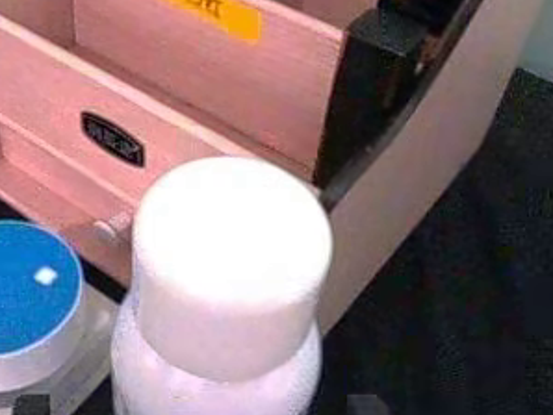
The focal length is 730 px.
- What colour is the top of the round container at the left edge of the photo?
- Blue
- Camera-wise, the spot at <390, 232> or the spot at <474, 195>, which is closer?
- Closer: the spot at <390, 232>
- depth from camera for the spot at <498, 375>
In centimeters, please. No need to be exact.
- 29 cm, roughly.
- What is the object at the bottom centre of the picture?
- It is a white bottle with a large rounded cap.
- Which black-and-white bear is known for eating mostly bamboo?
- The giant panda eats mostly bamboo.
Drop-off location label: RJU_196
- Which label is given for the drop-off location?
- RJU_196
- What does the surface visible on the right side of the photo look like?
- A dark, black surface
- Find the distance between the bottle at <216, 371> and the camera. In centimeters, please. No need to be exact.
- Close to 13 cm.
